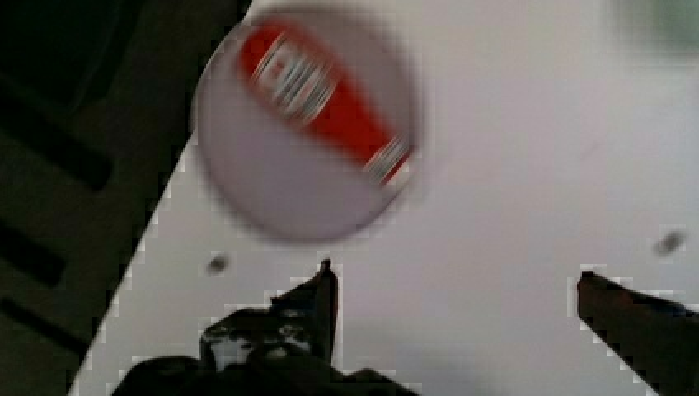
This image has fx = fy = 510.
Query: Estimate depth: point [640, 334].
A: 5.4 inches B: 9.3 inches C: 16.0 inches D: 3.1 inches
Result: A
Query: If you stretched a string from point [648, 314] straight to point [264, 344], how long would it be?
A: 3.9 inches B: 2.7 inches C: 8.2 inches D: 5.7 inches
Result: A
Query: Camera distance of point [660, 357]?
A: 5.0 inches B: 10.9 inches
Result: A
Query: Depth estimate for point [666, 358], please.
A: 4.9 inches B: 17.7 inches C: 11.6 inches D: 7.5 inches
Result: A
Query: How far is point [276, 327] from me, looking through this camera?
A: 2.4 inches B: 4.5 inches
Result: B
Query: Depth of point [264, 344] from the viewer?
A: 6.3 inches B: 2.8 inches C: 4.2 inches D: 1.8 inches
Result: C
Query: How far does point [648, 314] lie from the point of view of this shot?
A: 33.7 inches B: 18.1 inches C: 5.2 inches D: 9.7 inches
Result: C
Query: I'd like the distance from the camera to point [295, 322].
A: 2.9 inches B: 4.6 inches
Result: B
